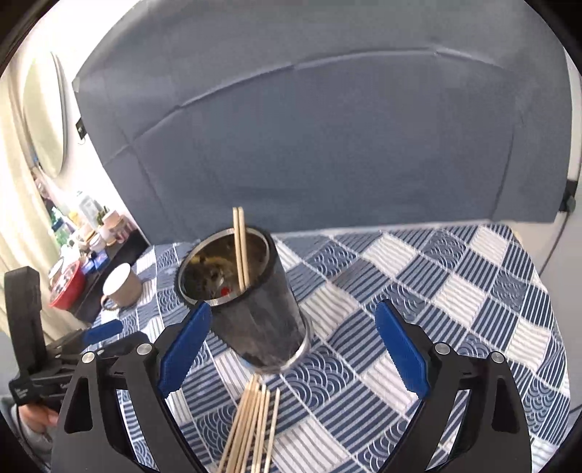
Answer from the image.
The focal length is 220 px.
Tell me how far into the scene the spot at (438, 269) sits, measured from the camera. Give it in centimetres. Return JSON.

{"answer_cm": 31}

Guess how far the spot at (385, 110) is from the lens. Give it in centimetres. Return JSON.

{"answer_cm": 26}

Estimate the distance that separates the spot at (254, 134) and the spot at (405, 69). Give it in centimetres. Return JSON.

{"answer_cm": 26}

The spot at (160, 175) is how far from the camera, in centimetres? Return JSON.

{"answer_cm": 43}

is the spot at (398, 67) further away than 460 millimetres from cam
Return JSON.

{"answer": false}

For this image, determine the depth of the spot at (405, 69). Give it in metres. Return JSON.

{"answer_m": 0.21}

